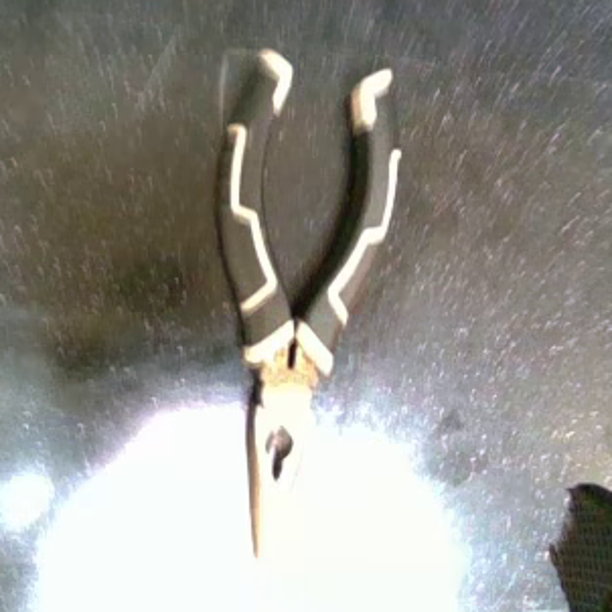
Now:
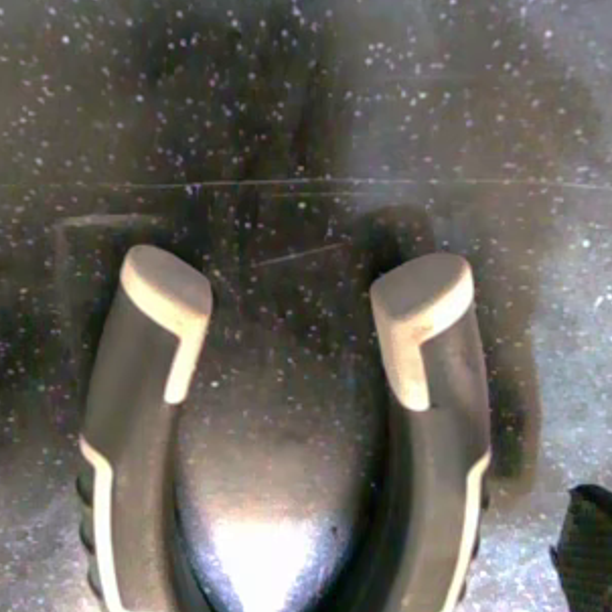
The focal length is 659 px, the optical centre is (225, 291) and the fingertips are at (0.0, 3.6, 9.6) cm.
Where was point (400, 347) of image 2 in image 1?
[364, 93]
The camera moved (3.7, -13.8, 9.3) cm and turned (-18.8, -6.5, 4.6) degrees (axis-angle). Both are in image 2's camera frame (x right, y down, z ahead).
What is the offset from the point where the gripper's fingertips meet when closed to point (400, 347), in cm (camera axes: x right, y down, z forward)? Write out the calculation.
Same point in image 1: (364, 93)
Lens distortion: small
Without the rotation = (364, 93) rotated by (18.8, 6.5, -4.6) degrees = (449, -209)
Shift in y = -209 − 347 = -556 px
Pixels from centre = -209 − 291 = -500 px
Depth = (focal length × move down − pixels from centre × move ahead) / shift = (659 × (-13.8) − (-500) × 9.3) / (-556) = (-9094.2 − (-4650)) / (-556) = -4444.2 / (-556) = 8.0 cm
Right of the camera = (x − centre x) × depth / focal length = (400 − 225) × 8.0 / 659 = 2.1 cm
Down from the camera = (y − centre y) × depth / focal length = (347 − 291) × 8.0 / 659 = 0.7 cm
From the fingertips = (right, down, depth) − fingertips = (2.1, 0.7, 8.0) − (0.0, 3.6, 9.6) = (2.1, -2.9, -1.6) cm
Would closing now pinch that exact spot? no
